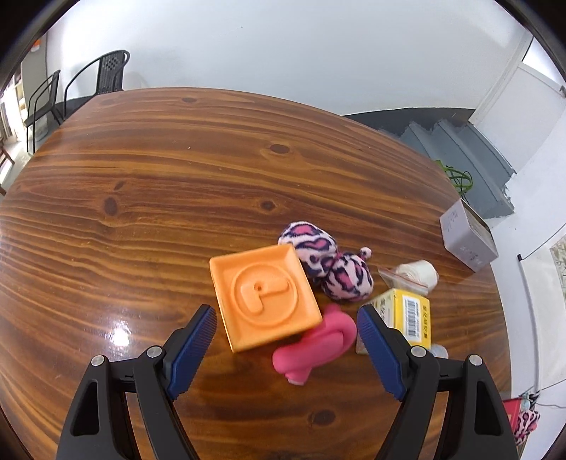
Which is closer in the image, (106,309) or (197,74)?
(106,309)

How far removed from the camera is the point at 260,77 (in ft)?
3.977

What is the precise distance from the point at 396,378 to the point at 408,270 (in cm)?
15.4

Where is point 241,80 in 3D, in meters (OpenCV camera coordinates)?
(-0.334, -1.245, 1.230)

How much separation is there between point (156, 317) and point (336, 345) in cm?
13.2

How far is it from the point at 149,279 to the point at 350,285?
0.160 metres

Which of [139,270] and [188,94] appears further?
[188,94]

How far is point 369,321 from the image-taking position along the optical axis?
0.098 meters

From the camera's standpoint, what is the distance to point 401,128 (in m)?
1.409

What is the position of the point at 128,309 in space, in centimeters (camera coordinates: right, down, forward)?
(-12.6, 4.8, 13.5)

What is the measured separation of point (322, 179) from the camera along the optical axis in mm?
272

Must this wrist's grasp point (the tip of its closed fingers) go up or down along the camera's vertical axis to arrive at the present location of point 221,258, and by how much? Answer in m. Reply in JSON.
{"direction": "up", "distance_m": 0.029}

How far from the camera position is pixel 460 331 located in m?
0.212

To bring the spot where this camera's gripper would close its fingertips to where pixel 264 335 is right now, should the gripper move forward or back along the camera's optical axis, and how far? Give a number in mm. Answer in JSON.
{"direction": "back", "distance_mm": 21}

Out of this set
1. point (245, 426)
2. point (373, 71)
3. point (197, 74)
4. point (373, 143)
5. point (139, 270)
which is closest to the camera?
point (245, 426)

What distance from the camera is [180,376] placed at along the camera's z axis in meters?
0.066

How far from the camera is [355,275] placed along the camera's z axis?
0.157 meters

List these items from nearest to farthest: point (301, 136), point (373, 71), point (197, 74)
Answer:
point (301, 136) < point (373, 71) < point (197, 74)

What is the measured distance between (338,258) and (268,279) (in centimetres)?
6.6

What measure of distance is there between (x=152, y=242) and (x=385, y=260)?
0.241 m

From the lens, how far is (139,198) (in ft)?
0.612

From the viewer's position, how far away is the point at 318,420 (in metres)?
0.131

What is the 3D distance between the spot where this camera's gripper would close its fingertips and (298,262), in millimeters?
28

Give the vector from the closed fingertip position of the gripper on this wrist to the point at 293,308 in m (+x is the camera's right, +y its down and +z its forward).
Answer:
(0.004, -0.001, -0.010)

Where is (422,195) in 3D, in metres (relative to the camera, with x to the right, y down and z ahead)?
(0.257, -0.101, 0.344)

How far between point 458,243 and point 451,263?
35mm

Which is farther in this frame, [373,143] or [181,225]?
[373,143]
